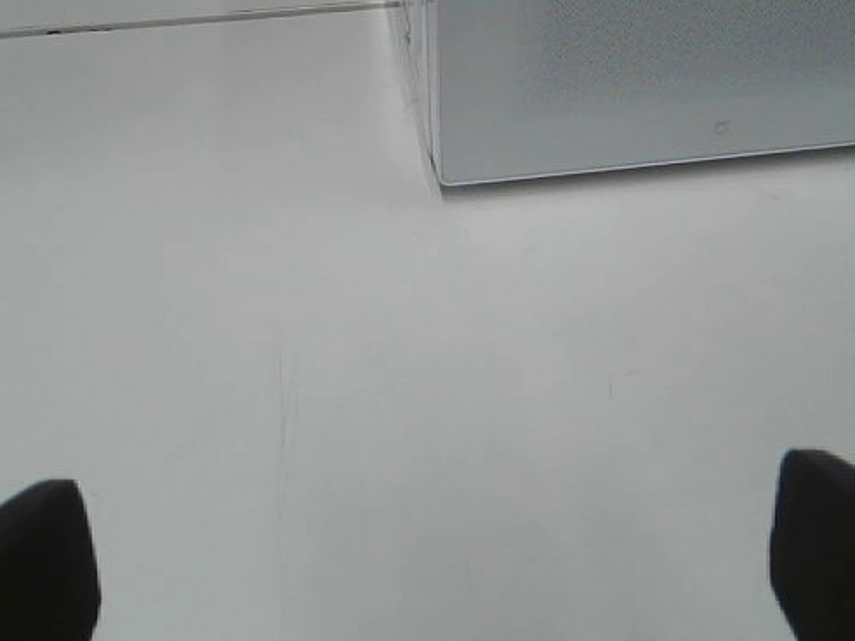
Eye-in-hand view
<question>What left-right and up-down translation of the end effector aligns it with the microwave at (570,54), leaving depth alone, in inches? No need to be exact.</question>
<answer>3 inches to the right / 2 inches up</answer>
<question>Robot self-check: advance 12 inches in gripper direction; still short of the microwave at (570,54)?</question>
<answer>yep</answer>
